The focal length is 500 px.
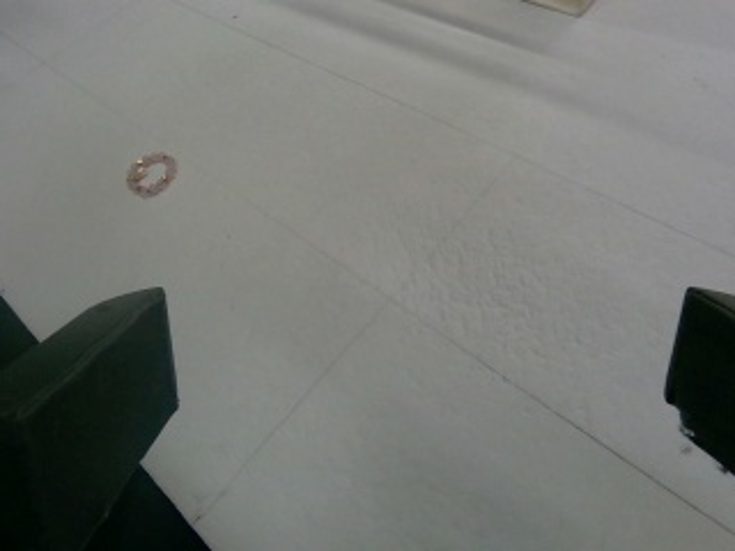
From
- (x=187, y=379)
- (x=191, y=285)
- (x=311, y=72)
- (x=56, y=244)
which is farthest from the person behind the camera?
(x=311, y=72)

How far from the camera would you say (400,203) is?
22.7cm

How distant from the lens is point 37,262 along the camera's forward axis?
24.5cm

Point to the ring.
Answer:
(150, 173)

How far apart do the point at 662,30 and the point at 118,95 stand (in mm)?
312

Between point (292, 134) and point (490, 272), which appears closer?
point (490, 272)

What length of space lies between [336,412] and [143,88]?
0.784 feet

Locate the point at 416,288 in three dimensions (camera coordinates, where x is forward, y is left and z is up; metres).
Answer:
(0.204, -0.020, -0.005)

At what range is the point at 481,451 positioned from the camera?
0.555 feet

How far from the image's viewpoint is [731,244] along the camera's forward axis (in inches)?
7.61

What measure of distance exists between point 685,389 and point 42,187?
1.007 feet

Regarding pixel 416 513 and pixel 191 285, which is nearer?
pixel 416 513

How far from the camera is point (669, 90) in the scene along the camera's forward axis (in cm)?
23.8

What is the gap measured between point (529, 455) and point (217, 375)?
121 millimetres

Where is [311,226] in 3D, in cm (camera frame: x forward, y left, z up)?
(22.9, 2.6, 2.3)

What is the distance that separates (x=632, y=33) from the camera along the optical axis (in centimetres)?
26.3

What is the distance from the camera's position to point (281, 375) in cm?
19.4

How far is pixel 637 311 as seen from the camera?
0.185 meters
